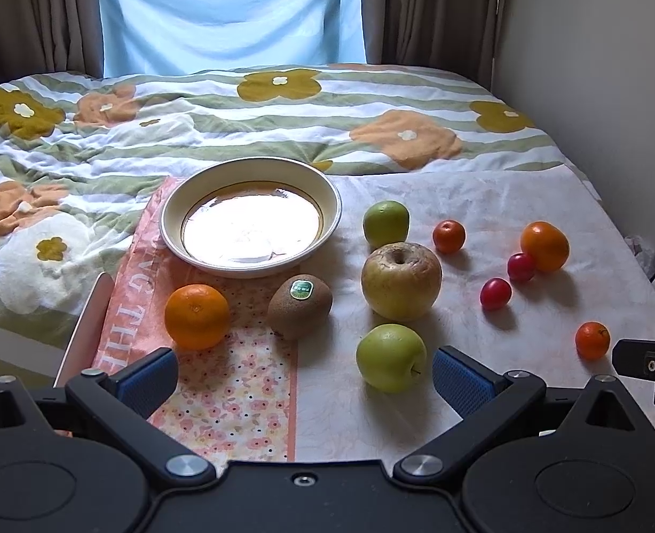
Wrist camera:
- Work out which of the spot at pixel x=263, y=97 and the spot at pixel x=369, y=260 is closer to the camera.
= spot at pixel x=369, y=260
- Work out which of the spot at pixel x=476, y=106 and the spot at pixel x=39, y=372 is closer to the camera.
= spot at pixel x=39, y=372
- Work out which of the spot at pixel x=313, y=98 and the spot at pixel x=231, y=167 is closer to the camera.
= spot at pixel x=231, y=167
- Can you tell how far the spot at pixel x=221, y=152 is from the camera? (in cm) Digits only.
= 92.3
- Now find how far the spot at pixel x=231, y=167 is from the spot at pixel x=476, y=106. (in cm) Digits only.
= 99.3
- How far apart, point to point, are the spot at pixel x=263, y=97 and the spot at pixel x=221, y=152? (in cm) Digits only.
= 30.6
